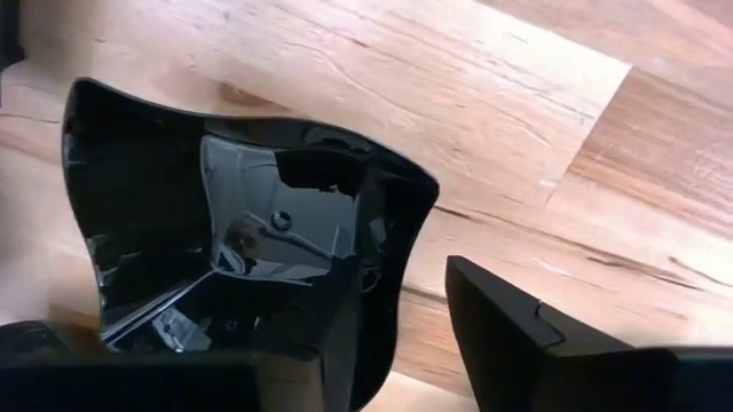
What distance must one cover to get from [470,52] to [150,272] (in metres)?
0.112

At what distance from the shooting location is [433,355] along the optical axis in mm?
148

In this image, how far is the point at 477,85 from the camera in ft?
0.337

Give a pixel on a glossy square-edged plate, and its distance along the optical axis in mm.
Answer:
(239, 229), 111 mm

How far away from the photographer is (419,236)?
4.92 inches

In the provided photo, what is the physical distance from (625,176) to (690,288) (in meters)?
0.049

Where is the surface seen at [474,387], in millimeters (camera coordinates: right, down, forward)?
(23, 42, 85)

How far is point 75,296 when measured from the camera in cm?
15.7

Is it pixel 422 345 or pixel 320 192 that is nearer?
pixel 320 192

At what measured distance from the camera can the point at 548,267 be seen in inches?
4.90

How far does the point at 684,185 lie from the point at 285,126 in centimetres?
11.7

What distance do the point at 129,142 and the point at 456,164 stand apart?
91 mm

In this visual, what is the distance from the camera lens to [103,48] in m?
0.111

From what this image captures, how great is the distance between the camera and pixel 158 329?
11.1 centimetres

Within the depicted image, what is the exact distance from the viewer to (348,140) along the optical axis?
0.105 metres

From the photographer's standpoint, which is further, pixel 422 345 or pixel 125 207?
pixel 422 345

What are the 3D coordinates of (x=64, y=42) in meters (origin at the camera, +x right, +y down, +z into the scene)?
(-0.094, -0.050, 0.112)
